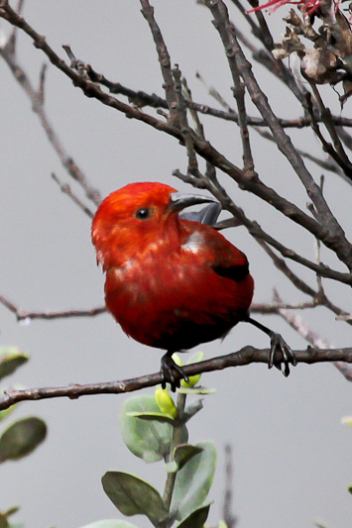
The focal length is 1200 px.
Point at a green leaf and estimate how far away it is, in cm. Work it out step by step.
Position in the image: (194, 480)
Opposite edges: (176, 518), (212, 442)
Apparent size = sqrt((212 - 176)**2 + (518 - 442)**2) = 84 px
Real size ~ 2.9 cm
Depth = focal length * real size / apparent size = 1200 * 2.9 / 84 = 41.4 cm
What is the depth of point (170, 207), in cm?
54.9
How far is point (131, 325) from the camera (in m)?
0.545
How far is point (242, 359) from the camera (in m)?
0.457
